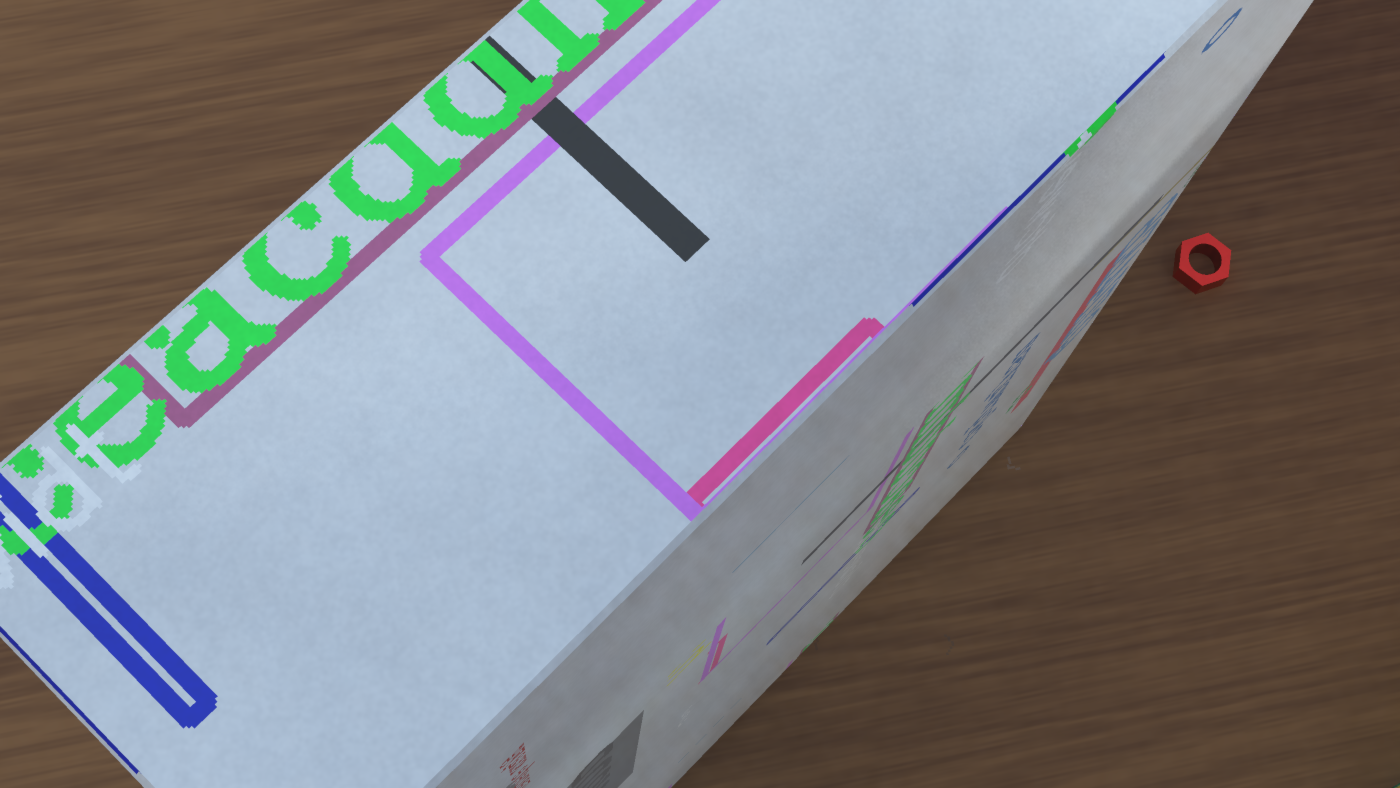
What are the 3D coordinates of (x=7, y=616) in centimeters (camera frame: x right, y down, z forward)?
(-7.1, 2.3, 22.5)

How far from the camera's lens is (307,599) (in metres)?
0.227

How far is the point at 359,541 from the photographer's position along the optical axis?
22.9cm

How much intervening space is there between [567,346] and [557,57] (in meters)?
0.034

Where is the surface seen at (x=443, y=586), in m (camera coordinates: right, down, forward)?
(-0.027, 0.020, 0.228)

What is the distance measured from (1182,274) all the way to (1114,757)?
125mm

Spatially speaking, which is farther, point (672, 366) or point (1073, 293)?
point (1073, 293)

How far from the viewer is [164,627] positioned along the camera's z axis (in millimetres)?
225

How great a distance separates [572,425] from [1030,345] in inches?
6.92

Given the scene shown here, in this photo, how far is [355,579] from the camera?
228mm

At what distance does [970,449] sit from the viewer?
0.470 meters

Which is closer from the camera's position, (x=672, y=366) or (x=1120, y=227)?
(x=672, y=366)

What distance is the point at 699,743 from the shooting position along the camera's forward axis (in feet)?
1.592

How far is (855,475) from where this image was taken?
321 mm

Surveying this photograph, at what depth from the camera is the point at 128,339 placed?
1.801 feet

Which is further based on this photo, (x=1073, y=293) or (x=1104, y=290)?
(x=1104, y=290)
